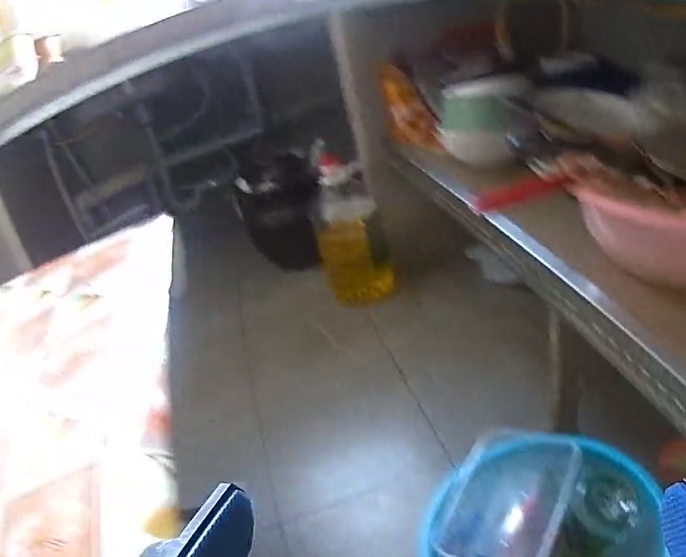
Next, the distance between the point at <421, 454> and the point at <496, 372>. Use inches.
I'd say 8.6in.
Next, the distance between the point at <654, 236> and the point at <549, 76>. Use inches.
I'd say 21.9in.
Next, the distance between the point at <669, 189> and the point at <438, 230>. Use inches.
I'd say 31.0in.
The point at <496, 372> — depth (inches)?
The depth is 34.2in.
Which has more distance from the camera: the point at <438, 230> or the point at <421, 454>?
The point at <438, 230> lies farther out.
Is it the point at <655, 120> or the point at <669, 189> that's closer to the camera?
The nearer one is the point at <669, 189>.
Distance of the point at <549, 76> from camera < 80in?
yes
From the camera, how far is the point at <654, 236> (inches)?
The depth is 14.9in.
